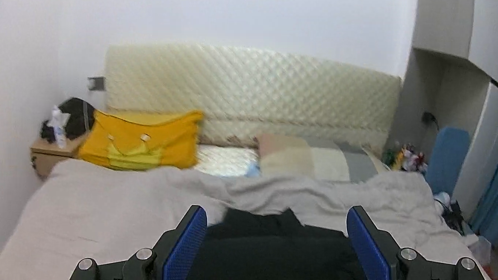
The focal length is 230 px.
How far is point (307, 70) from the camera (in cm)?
113.9
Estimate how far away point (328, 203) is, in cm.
80.3
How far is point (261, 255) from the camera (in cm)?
46.8
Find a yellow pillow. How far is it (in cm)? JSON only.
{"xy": [117, 143], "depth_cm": 85.9}
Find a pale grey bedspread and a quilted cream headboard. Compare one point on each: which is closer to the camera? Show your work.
Pale grey bedspread: pixel (92, 211), depth ≈ 54.4 cm
Quilted cream headboard: pixel (249, 92), depth ≈ 114.4 cm
Compare the depths: 54.4 < 114.4
Closer to the camera: pale grey bedspread
